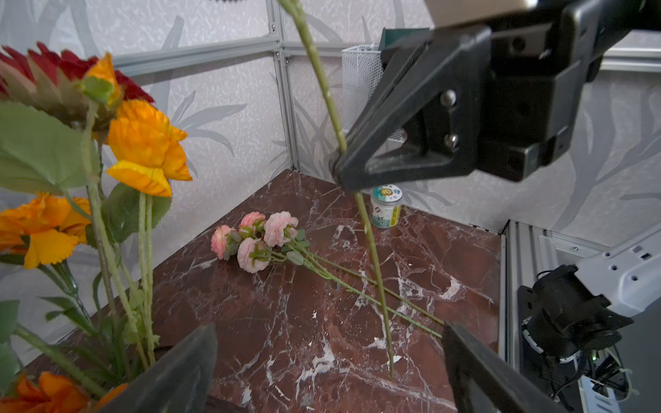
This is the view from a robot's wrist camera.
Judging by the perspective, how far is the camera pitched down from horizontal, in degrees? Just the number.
38
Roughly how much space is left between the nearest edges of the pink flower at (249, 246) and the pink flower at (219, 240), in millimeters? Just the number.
41
